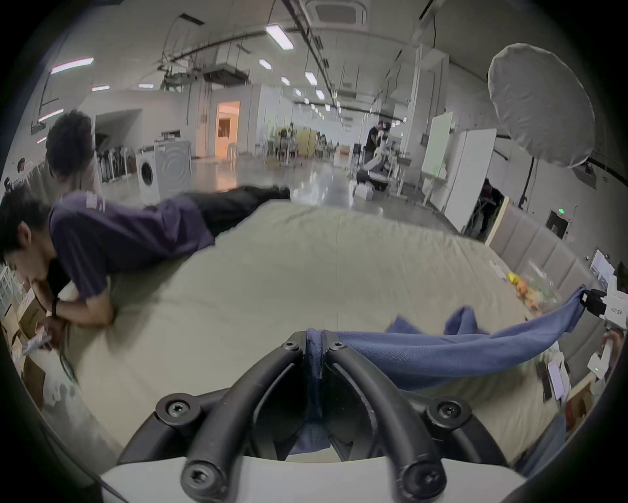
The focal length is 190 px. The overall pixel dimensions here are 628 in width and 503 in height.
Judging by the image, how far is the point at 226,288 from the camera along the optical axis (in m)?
0.442

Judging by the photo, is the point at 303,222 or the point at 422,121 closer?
the point at 303,222

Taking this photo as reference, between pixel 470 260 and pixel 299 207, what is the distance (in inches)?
35.94

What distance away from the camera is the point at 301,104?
5.620 m

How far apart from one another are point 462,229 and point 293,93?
23.454 ft

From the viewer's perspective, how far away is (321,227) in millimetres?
795

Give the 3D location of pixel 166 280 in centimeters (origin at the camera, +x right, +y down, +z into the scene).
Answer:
(-42.7, 8.0, 42.6)

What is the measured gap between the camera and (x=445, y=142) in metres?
2.675

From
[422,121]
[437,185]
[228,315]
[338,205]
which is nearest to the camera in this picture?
[228,315]

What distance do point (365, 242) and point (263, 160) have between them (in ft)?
20.852

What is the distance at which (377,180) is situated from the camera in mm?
3627

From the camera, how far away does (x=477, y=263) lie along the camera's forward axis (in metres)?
0.647

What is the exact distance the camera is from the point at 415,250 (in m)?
0.697

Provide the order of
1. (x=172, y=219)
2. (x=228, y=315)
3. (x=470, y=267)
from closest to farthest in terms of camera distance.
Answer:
(x=228, y=315)
(x=172, y=219)
(x=470, y=267)

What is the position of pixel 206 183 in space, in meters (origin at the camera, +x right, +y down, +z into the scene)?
(-2.462, -1.576, 3.627)

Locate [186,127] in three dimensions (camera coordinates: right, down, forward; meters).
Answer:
(-4.665, -4.579, 4.735)

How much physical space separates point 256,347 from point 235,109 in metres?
7.726

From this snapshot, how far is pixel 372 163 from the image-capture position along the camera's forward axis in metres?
3.585

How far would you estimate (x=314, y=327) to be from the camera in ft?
1.219

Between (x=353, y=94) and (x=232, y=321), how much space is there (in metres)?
8.039

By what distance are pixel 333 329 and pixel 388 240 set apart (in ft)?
1.677

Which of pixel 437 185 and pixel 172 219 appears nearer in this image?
pixel 172 219

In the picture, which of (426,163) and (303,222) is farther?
(426,163)
